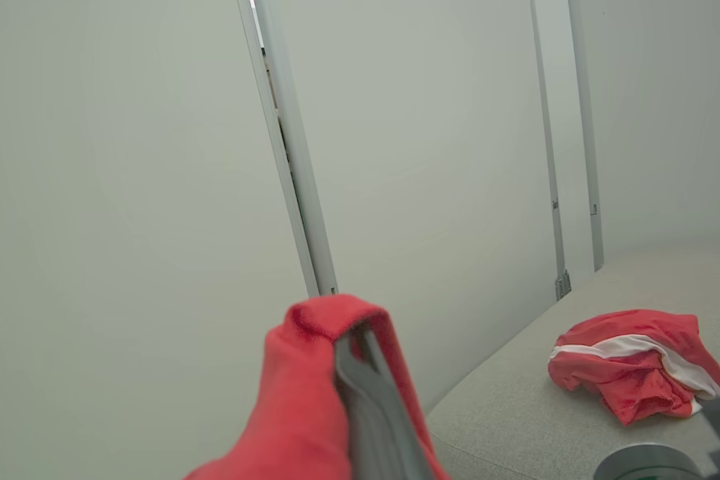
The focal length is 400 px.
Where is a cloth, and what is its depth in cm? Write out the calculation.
Location: (630, 355)
Opposite edges: (628, 310), (641, 418)
Apparent size = √((641 - 628)² + (418 - 310)²) = 109 px
True size ≈ 12.8 cm
Depth = focal length · true size / apparent size = 400 · 12.8 / 109 = 47.0 cm
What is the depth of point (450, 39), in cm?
97.9
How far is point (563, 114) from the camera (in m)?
1.143
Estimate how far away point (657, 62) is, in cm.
91.9
